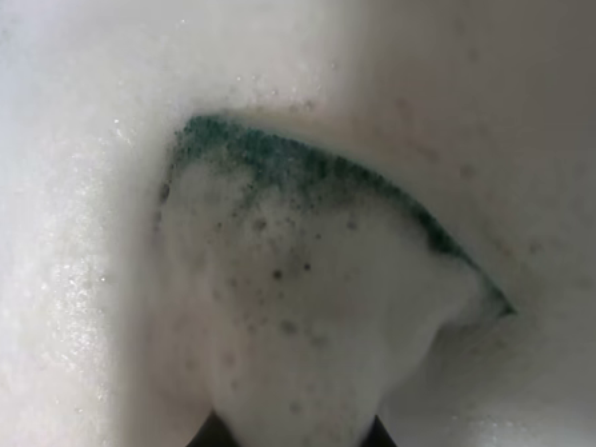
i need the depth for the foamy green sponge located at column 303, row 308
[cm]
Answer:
That's 7.9 cm.
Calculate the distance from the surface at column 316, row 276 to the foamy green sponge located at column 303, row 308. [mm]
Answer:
6 mm
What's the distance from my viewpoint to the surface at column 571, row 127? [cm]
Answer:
Depth: 8.0 cm.
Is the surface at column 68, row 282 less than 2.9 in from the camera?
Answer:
No.
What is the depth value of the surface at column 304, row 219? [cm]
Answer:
I'd say 8.0 cm.
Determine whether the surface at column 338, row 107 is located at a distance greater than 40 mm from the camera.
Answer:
Yes.
